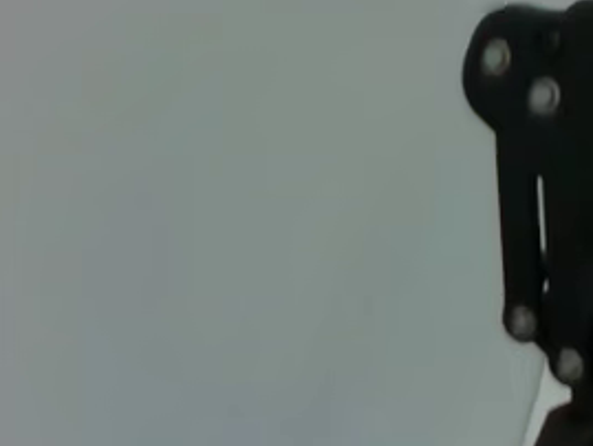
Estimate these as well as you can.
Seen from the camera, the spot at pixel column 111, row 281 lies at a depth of 40 centimeters.
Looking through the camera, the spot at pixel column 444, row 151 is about 52 centimeters away.
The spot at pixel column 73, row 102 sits 41 centimeters from the camera.
